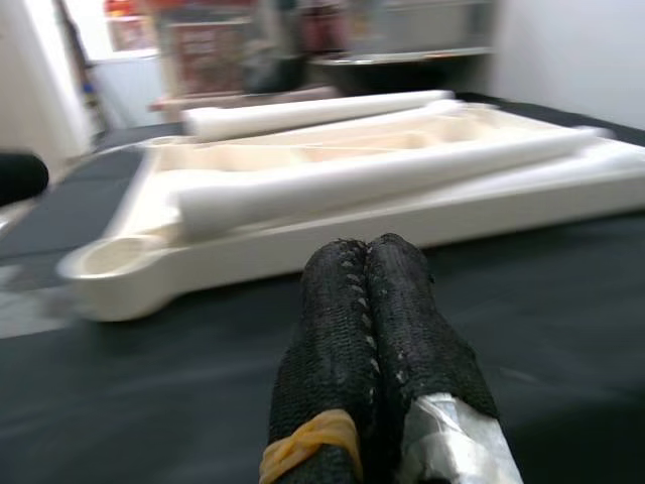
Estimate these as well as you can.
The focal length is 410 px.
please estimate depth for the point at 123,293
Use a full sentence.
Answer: The distance between the camera and the point at 123,293 comes out to 24.2 cm.
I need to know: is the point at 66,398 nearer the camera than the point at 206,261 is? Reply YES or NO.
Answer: YES
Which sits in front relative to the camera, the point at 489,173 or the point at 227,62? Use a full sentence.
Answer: Of the point at 489,173 and the point at 227,62, nearest the camera position is the point at 489,173.
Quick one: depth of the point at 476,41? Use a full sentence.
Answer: The z-distance from the camera to the point at 476,41 is 85.2 cm.
